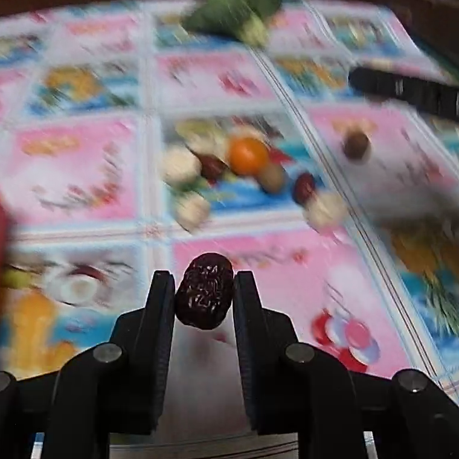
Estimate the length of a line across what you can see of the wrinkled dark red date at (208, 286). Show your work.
Real span ≈ 2.7 cm
Edges: (192, 326), (221, 254)
Apparent span = sqrt((221 - 192)^2 + (326 - 254)^2) = 78 px
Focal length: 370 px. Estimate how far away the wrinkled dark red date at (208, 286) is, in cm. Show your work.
Depth = focal length * real span / apparent span = 370 * 2.7 / 78 = 12.8 cm
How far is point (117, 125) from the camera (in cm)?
33.9
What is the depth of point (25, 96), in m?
0.38
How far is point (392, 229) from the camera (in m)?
0.25
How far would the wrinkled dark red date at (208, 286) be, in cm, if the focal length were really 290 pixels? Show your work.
Depth = focal length * real span / apparent span = 290 * 2.7 / 78 = 10.0 cm
